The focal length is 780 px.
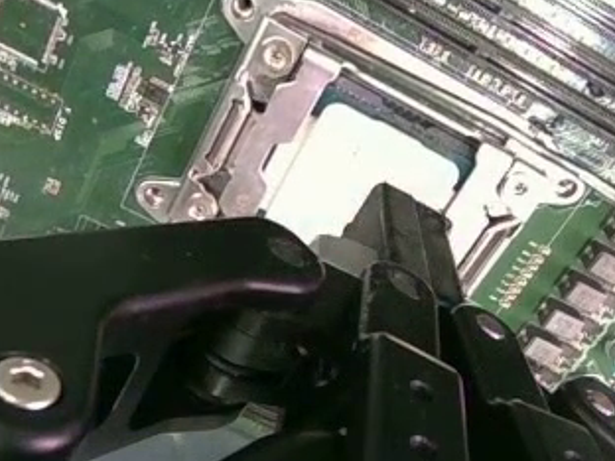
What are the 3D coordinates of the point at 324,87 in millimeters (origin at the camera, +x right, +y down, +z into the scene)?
(4, -35, 193)

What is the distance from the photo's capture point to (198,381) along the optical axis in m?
0.11

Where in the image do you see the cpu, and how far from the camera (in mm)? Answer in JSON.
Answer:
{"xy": [377, 146], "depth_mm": 197}

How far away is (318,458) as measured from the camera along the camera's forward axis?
0.08m

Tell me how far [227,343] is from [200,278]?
1.3cm

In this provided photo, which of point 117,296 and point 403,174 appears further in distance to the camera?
point 403,174

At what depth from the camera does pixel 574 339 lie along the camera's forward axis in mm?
224

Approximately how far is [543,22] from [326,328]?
0.11 metres

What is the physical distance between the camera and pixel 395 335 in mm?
105

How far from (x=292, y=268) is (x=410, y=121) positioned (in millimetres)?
99

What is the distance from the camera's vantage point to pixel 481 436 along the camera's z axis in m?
0.10

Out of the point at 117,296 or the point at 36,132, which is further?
the point at 36,132

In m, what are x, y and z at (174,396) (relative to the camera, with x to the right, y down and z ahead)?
(-0.018, 0.023, 0.105)

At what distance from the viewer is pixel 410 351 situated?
98 millimetres

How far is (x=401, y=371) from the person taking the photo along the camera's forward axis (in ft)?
0.30

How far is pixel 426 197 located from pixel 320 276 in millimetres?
96

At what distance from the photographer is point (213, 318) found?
103 mm
